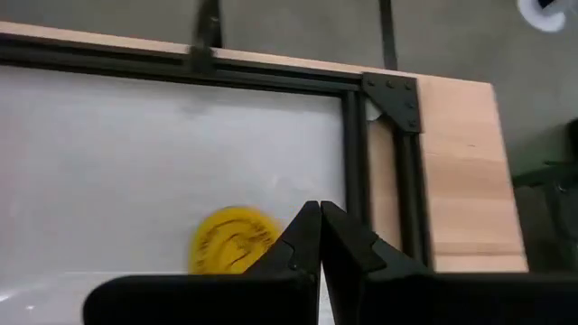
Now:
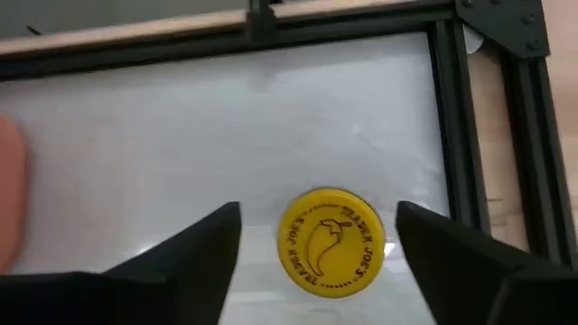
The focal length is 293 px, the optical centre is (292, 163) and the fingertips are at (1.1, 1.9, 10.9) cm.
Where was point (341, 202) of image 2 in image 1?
[252, 219]
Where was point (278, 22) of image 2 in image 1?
[216, 62]
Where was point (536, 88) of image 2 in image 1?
[414, 155]
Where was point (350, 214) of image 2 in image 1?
[260, 230]
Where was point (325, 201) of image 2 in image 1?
[238, 217]
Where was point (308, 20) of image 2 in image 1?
[244, 66]
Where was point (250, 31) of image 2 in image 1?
[189, 63]
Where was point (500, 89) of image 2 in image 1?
[390, 152]
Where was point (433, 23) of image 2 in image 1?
[346, 91]
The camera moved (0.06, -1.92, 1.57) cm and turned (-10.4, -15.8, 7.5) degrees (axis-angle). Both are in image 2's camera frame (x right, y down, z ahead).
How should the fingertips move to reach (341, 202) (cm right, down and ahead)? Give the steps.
Match in image 1: (252, 219)
Lens distortion: small
Corrected for the turn = (252, 219) rotated by (10.4, 15.8, -7.5) degrees = (337, 164)
Parallax in y = 164 - 202 = -38 px
Pixels from centre = 164 - 163 = 1 px
Depth = (focal length * move down - pixels from centre * move ahead) / parallax = (293 * (-1.92) - 1 * 1.57) / (-38) = (-562.56 - 1.57) / (-38) = -564.13 / (-38) = 14.8 cm
Right of the camera = (x - centre x) * depth / focal length = (341 - 292) * 14.8 / 293 = 2.5 cm
Down from the camera = (y - centre y) * depth / focal length = (202 - 163) * 14.8 / 293 = 2.0 cm
From the fingertips = (right, down, depth) - fingertips = (2.5, 2.0, 14.8) - (1.1, 1.9, 10.9) = (1.4, 0.1, 3.9) cm
Would the fingertips close on that exact spot? no
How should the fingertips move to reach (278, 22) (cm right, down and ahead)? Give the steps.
Match in image 1: (216, 62)
Lens distortion: small
Corrected for the turn = (216, 62) rotated by (10.4, 15.8, -7.5) degrees = (279, 10)
Parallax in y = 10 - 22 = -12 px
Pixels from centre = 10 - 163 = -153 px
Depth = (focal length * move down - pixels from centre * move ahead) / parallax = (293 * (-1.92) - (-153) * 1.57) / (-12) = (-562.56 - (-240.21)) / (-12) = -322.35 / (-12) = 26.9 cm
Right of the camera ≈ -1.3 cm
Down from the camera ≈ -13.1 cm
From the fingertips = (right, down, depth) - fingertips = (-1.3, -13.1, 26.9) - (1.1, 1.9, 10.9) = (-2.4, -15.0, 16.0) cm
Would the fingertips close on that exact spot? no
